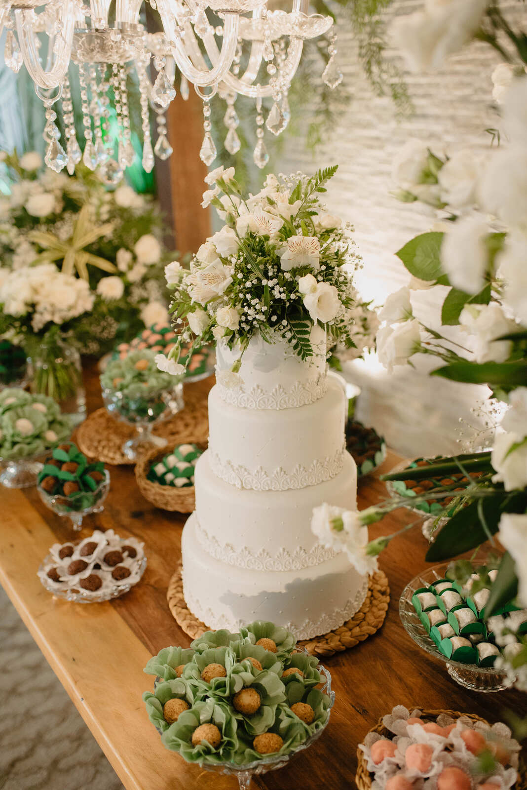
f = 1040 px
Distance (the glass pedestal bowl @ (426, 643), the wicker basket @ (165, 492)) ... 2.1 feet.
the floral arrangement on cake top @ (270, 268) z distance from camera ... 4.9 feet.
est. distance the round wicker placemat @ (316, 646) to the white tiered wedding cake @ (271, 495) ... 0.8 feet.
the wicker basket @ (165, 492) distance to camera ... 6.5 feet.
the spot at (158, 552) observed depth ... 6.3 feet.
